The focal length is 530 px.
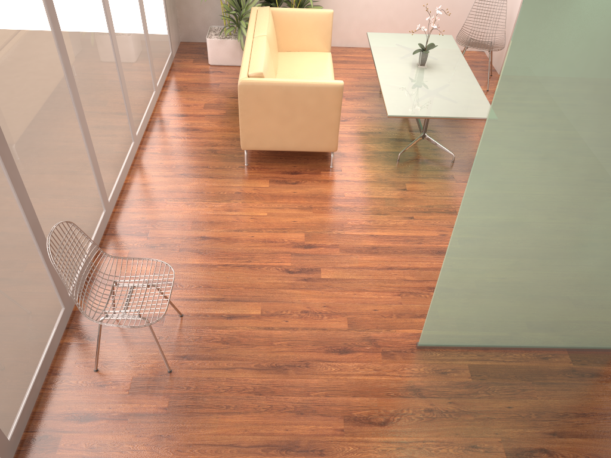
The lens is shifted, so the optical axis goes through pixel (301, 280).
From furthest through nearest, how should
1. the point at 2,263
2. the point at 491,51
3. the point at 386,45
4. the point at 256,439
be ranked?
1. the point at 491,51
2. the point at 386,45
3. the point at 256,439
4. the point at 2,263

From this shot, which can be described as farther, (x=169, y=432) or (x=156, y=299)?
(x=156, y=299)

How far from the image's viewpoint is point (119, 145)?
4414 mm

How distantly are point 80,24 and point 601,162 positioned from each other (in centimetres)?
330

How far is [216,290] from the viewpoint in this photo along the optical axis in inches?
145

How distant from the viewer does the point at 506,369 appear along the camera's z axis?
10.8 ft

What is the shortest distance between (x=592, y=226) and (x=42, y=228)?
3008 millimetres

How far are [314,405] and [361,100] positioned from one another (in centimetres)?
390

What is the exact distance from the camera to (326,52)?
5.67 m

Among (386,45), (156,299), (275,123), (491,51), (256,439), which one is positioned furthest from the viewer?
(491,51)

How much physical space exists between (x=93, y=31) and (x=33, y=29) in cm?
98

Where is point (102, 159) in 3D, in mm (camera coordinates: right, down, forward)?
(-1517, -918, 4008)

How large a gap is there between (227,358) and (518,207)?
1.88 meters

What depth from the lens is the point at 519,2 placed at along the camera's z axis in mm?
5867

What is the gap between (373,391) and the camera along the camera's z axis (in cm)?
315

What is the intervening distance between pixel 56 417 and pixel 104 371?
36 centimetres

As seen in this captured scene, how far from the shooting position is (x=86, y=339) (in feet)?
11.0

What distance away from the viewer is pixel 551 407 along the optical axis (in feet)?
10.2

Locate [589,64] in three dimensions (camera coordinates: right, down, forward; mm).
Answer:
(1147, -862, 2100)

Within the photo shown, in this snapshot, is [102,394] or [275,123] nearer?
[102,394]

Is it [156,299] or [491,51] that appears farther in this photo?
[491,51]

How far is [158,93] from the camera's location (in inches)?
222

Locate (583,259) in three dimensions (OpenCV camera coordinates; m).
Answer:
(1.53, -0.11, 2.85)
